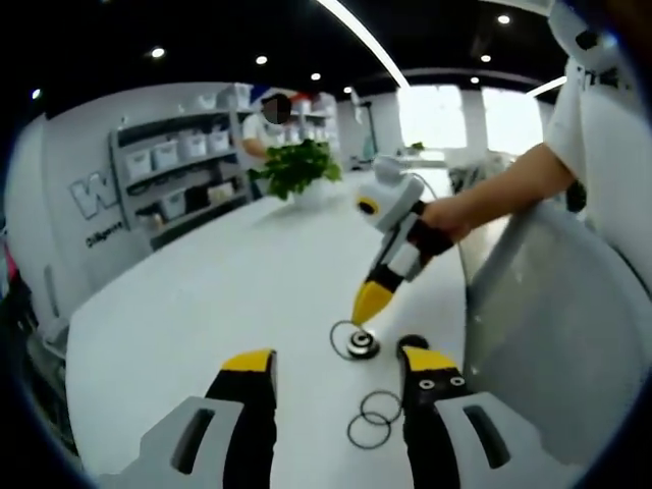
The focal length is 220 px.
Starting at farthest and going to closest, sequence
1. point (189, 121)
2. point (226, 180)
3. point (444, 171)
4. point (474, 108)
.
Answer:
1. point (474, 108)
2. point (226, 180)
3. point (189, 121)
4. point (444, 171)

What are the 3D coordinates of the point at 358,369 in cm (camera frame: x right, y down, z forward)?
(3.0, 14.5, 23.7)

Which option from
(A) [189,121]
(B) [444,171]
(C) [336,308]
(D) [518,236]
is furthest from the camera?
(A) [189,121]

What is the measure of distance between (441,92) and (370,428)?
5.461m

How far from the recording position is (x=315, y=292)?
15.42 inches

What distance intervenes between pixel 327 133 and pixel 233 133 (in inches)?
93.57

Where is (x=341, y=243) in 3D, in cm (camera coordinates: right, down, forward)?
(2.2, -1.8, 56.5)

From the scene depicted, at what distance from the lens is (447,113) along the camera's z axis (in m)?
3.578

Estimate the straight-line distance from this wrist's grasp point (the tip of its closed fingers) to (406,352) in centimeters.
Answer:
4.0

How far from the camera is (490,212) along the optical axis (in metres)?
0.225

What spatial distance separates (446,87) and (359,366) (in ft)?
17.891

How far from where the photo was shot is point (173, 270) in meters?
0.581

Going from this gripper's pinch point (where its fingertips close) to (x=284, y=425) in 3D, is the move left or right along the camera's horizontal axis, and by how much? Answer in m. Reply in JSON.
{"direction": "left", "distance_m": 0.056}

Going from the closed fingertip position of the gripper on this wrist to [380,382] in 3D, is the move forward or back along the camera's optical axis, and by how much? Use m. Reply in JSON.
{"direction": "forward", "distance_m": 0.098}

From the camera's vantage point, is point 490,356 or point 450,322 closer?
point 490,356

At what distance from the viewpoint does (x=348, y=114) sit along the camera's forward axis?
4.376m

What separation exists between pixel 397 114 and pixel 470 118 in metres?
1.695

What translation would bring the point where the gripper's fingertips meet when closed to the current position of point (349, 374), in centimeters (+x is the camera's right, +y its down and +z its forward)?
(1.7, 9.0, 11.6)

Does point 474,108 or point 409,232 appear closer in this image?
point 409,232

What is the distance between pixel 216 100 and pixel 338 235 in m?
2.614

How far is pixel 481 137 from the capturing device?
11.268 ft

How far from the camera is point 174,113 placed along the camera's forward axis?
1361 mm

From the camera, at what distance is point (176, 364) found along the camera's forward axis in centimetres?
25.0

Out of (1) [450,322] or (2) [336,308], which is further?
(2) [336,308]

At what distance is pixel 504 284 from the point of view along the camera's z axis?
242 millimetres

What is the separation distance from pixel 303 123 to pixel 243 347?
3.602m

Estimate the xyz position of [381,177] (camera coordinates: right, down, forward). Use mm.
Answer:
(55, -83, 234)
